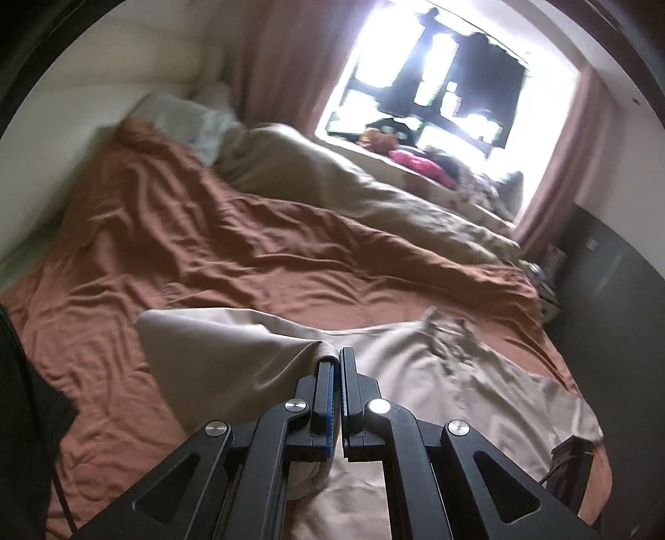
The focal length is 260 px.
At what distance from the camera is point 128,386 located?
247 millimetres

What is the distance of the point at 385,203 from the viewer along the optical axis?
92.0cm

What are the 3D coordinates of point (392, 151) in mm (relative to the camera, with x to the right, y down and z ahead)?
(392, -910, 1507)

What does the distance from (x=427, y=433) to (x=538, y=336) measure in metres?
0.967

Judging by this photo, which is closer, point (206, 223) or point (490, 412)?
point (490, 412)

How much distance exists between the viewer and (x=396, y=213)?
2.965 feet

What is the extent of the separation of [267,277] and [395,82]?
68.30 inches

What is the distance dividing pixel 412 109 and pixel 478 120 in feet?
1.889

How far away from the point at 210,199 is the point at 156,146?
0.847 ft

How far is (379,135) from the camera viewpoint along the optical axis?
1.542m

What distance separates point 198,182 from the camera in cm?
54.2

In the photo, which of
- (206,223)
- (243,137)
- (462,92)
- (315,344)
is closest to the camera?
(315,344)

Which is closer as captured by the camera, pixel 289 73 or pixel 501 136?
pixel 289 73

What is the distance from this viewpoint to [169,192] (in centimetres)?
48.5

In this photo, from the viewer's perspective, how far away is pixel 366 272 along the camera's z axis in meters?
0.672

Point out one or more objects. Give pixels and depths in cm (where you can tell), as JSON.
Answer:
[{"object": "pillow", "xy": [187, 121], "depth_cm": 61.7}, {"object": "bright window", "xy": [437, 83]}, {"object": "beige duvet", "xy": [353, 187], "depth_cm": 90.3}, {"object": "large beige garment", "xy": [437, 374], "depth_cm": 45.2}, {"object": "brown bed sheet", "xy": [208, 249], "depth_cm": 51.5}, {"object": "dark cabinet", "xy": [615, 312]}]

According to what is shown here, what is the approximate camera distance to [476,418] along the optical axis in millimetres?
396

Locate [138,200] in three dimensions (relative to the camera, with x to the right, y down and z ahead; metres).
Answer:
(-0.436, -0.194, 0.423)
